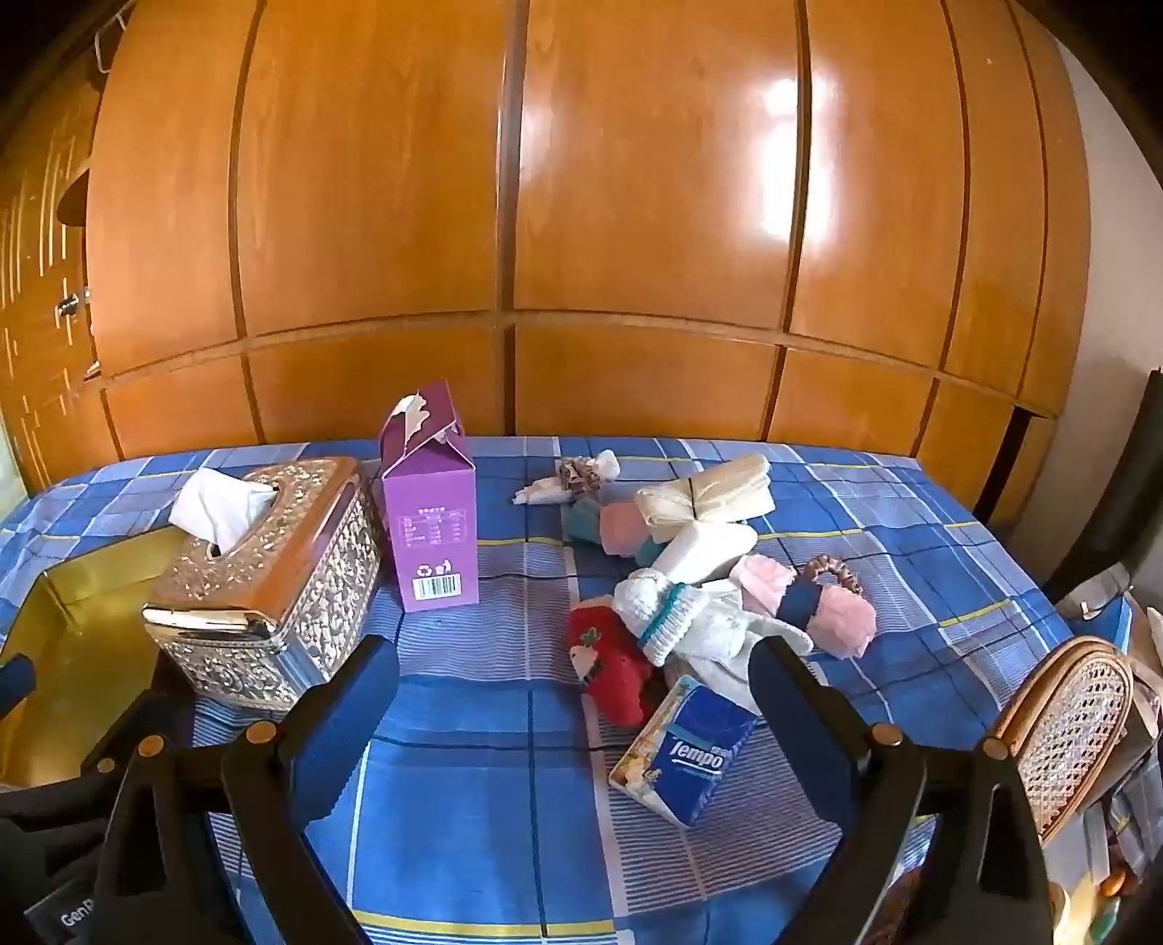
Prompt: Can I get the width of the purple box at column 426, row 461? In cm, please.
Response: Somewhere near 5.8 cm.

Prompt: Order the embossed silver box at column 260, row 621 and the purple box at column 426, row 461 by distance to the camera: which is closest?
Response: The embossed silver box is the nearer one.

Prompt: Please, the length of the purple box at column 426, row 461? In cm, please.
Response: 15.9 cm.

